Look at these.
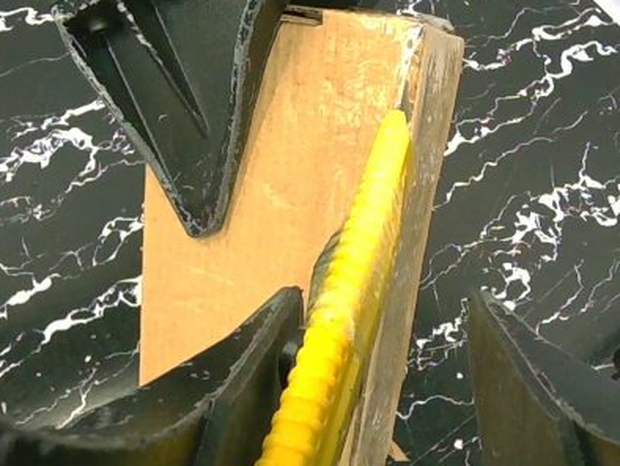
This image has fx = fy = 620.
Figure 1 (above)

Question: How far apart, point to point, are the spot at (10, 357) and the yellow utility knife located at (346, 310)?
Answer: 37.9 cm

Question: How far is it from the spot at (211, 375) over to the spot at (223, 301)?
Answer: 13.5 cm

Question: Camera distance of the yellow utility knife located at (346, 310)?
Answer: 11.7 cm

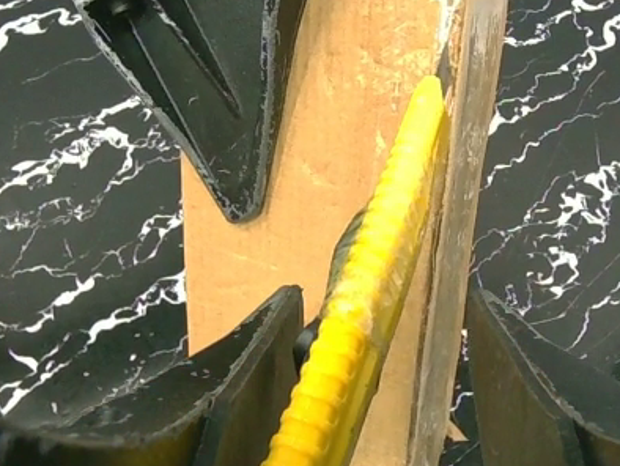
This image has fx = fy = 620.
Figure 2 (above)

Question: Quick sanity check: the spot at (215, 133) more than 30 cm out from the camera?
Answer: No

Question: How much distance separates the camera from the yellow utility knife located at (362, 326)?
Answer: 10.8 cm

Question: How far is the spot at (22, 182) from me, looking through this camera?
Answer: 49.0 cm

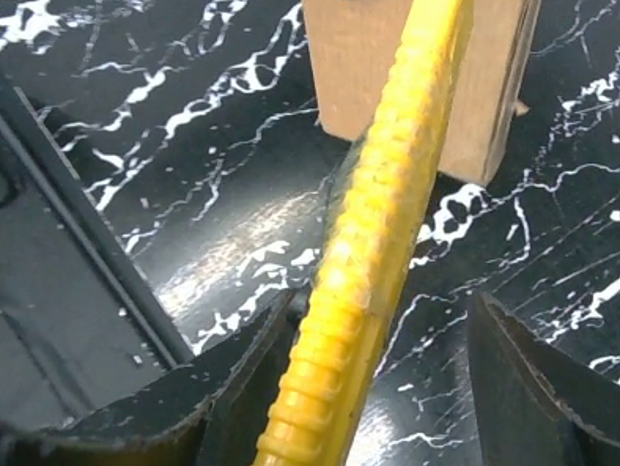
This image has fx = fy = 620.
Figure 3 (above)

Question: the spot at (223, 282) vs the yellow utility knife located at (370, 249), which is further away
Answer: The spot at (223, 282)

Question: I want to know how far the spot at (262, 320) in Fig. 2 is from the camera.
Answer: 11.9 cm

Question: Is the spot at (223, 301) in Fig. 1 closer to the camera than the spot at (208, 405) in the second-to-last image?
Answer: No

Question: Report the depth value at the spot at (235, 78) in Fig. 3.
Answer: 41.6 cm

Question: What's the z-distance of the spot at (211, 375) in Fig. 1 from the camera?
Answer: 9.1 cm

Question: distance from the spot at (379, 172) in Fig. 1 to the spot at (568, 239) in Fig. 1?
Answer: 41.8 cm

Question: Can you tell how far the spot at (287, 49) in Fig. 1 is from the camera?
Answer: 19.2 cm

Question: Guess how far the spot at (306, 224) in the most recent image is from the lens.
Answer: 39.2 cm

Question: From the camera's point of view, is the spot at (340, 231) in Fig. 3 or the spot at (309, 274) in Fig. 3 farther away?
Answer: The spot at (309, 274) in Fig. 3

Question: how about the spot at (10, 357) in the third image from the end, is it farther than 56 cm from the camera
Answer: No

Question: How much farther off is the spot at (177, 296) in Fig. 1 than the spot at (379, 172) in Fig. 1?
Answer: 8.6 cm

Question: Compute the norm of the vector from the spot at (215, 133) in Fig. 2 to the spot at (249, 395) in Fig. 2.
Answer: 12.4 cm

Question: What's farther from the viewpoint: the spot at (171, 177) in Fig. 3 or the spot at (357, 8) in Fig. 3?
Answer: The spot at (171, 177) in Fig. 3

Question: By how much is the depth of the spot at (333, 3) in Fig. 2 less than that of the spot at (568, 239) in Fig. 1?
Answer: 33.7 cm

